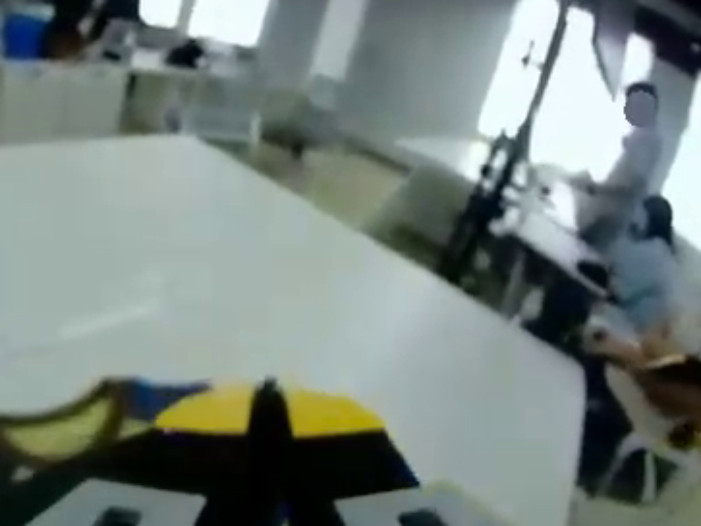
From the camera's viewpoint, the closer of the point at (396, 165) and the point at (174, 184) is the point at (174, 184).
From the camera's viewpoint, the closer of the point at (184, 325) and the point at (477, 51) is the point at (184, 325).
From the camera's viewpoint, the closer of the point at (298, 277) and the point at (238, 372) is the point at (238, 372).
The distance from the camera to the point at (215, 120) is 211.1 cm.
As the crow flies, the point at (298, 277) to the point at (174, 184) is 35.8 cm.
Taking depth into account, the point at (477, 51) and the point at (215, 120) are 362.0 cm apart.
